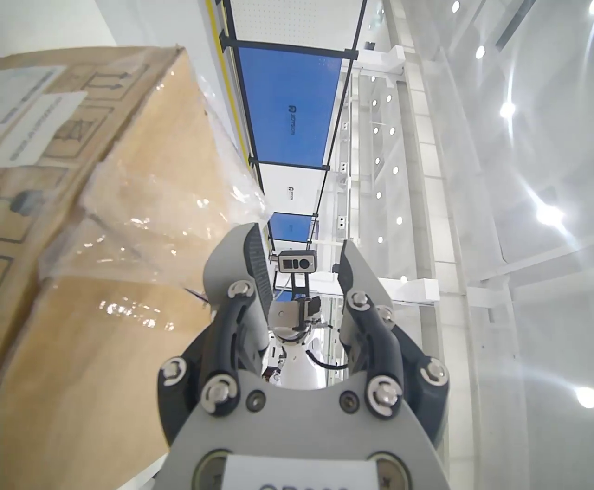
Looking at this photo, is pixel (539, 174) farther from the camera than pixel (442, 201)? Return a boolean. False
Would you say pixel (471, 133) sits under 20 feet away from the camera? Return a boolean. True
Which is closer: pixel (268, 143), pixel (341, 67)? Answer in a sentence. Pixel (341, 67) is nearer the lens.
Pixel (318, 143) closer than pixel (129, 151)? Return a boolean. False
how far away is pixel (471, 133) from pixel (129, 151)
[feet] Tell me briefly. Somewhere around 17.9 feet.
